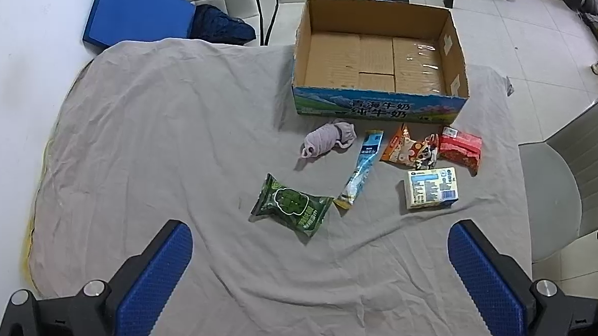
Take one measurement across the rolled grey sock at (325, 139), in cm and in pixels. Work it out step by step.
True size ≈ 10.1 cm
Endpoints: (302, 146), (354, 132)
Size in the image = √((354 − 302)² + (146 − 132)²) = 54 px
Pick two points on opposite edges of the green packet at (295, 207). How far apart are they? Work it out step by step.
True size ≈ 11.6 cm
Endpoints: (260, 193), (323, 218)
Size in the image = √((323 − 260)² + (218 − 193)²) = 68 px
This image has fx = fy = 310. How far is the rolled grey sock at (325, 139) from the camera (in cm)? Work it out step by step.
Depth = focal length × true size / size in the image = 310 × 10.1 / 54 = 58.0 cm
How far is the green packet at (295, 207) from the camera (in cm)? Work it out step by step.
Depth = focal length × true size / size in the image = 310 × 11.6 / 68 = 52.9 cm
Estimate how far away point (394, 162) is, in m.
0.573
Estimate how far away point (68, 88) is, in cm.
64.8
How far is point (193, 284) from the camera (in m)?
0.462
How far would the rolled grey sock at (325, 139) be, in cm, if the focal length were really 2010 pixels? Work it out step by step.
Depth = focal length × true size / size in the image = 2010 × 10.1 / 54 = 375.9 cm
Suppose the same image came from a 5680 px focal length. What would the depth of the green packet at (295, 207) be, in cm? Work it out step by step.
Depth = focal length × true size / size in the image = 5680 × 11.6 / 68 = 968.9 cm
